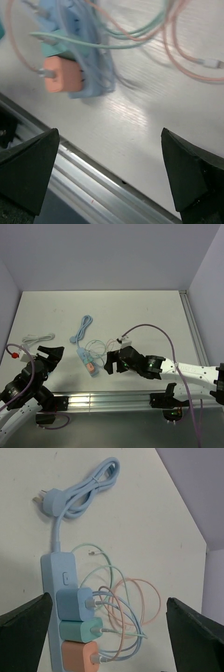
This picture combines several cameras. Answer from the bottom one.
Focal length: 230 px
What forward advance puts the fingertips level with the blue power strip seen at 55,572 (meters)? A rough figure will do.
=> For the fingertips to be even with the blue power strip seen at 55,572, the arm must advance 0.12 meters.
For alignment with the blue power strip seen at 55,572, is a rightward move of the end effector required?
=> no
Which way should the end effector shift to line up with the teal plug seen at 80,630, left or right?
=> To center on the teal plug seen at 80,630, the arm must translate left.
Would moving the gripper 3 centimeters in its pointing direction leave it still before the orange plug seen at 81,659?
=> no
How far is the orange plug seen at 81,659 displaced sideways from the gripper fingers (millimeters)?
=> For the fingers to line up with the orange plug seen at 81,659, the hand should shift 40 millimeters to the left.
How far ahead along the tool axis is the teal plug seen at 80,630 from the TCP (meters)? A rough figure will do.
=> Counting only the direction the gripper points, the teal plug seen at 80,630 is ahead of the jaw tips by 0.05 meters.
